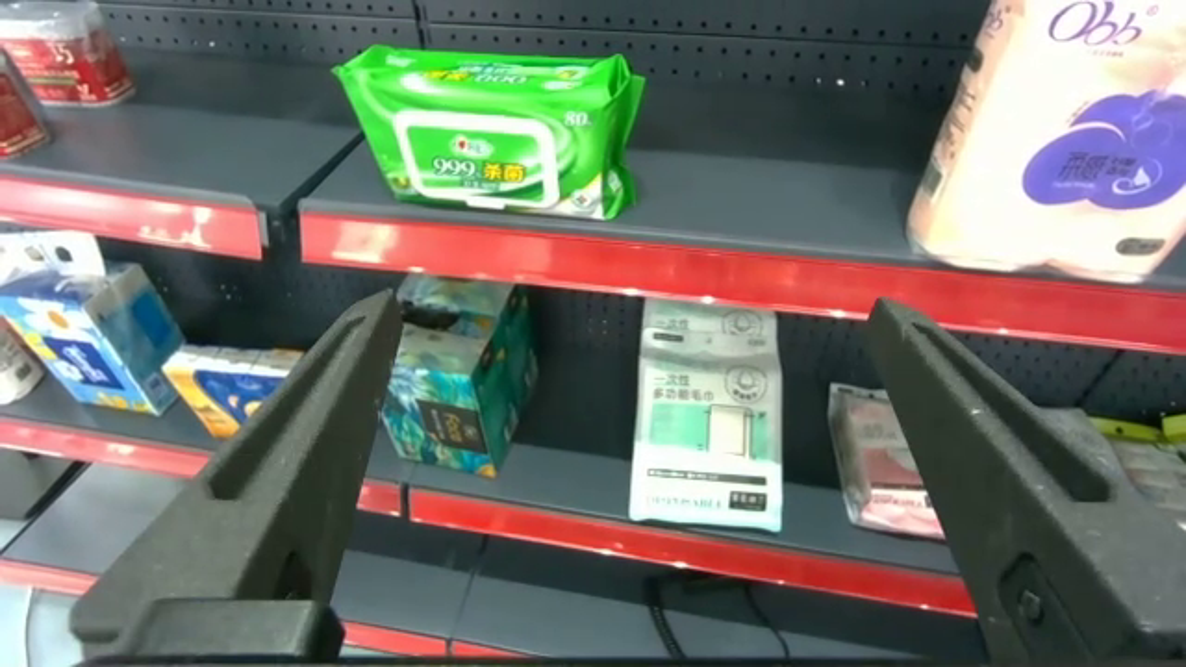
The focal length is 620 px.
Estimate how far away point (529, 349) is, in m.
0.77
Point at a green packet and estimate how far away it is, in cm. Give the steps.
Position in the image: (495, 130)
Opposite edges: (361, 127), (626, 138)
Span in pixels = √((626 − 361)² + (138 − 127)²) = 265 px
Actual span ≈ 17.9 cm
Distance from the camera = focal length × actual span ÷ span in pixels = 620 × 17.9 ÷ 265 = 41.9 cm
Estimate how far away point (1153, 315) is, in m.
0.40
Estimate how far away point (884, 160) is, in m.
0.52
